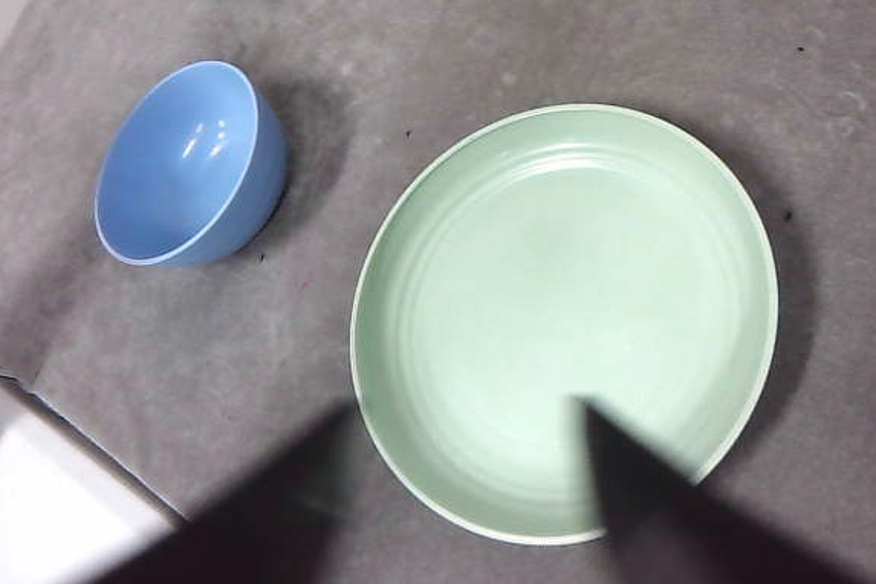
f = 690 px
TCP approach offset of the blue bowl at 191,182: 362 millimeters
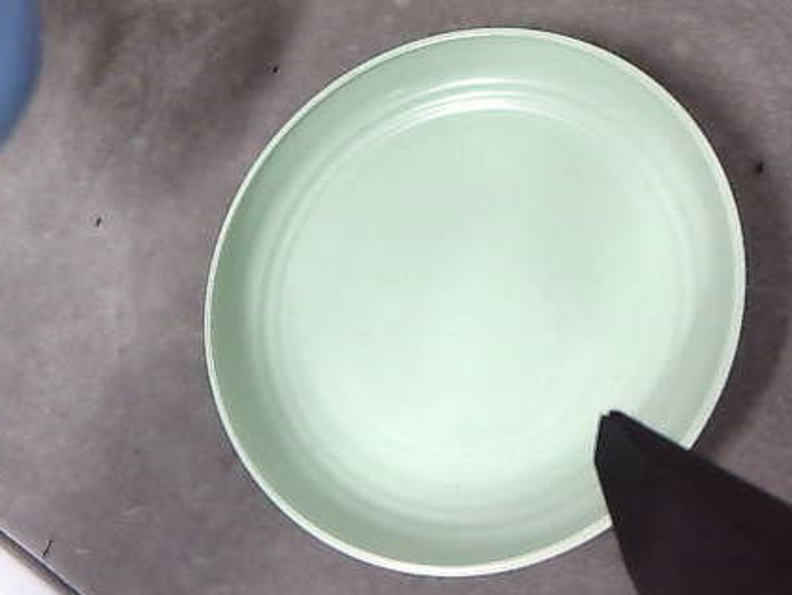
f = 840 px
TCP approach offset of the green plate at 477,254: 194 millimeters
